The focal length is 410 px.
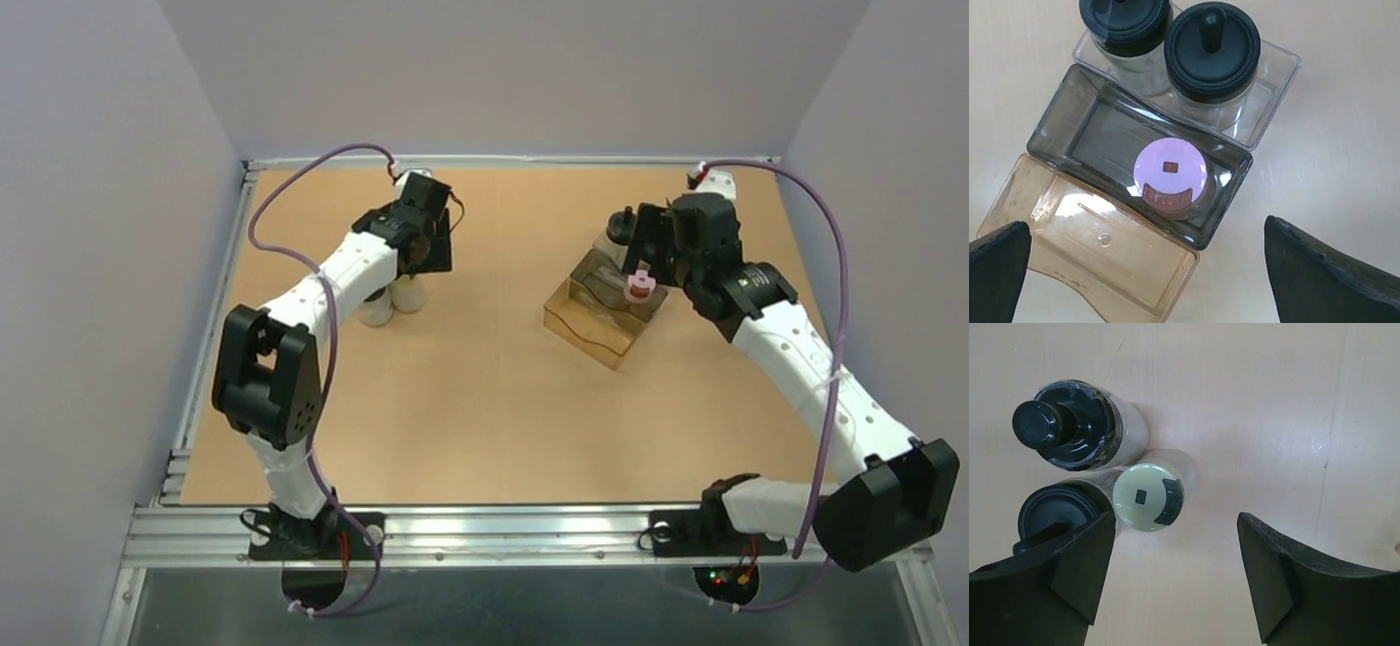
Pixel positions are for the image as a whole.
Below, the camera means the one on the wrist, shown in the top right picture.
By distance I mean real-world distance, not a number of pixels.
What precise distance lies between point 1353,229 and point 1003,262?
30.3 centimetres

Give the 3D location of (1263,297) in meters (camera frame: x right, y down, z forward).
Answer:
(0.067, 0.116, 0.346)

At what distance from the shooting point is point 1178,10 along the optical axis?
381mm

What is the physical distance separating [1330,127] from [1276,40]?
0.302 feet

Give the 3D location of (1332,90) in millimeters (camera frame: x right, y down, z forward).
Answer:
(129, -62, 364)

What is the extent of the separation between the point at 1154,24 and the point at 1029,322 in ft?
0.919

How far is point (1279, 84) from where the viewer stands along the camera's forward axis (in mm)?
367

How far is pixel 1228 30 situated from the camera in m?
0.258

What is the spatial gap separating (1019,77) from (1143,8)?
0.180 meters

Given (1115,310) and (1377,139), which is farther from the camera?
(1377,139)

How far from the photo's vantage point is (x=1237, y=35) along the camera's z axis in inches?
10.15

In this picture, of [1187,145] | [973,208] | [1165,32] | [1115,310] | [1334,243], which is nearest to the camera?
[1187,145]

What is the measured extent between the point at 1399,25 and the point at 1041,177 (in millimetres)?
339

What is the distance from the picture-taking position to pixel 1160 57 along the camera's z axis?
29.8cm

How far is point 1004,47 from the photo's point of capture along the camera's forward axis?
39.0cm

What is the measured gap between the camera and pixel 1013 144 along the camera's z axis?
37.7 centimetres

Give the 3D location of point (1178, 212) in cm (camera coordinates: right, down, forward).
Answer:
(-0.4, 3.6, 28.6)

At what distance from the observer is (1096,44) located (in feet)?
0.940

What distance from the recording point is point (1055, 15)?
39.0cm

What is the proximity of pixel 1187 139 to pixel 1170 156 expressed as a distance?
0.060 meters

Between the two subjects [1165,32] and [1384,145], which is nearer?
[1165,32]

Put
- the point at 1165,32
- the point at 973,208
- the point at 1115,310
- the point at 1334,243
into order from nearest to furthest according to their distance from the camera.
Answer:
the point at 1165,32 → the point at 1115,310 → the point at 1334,243 → the point at 973,208
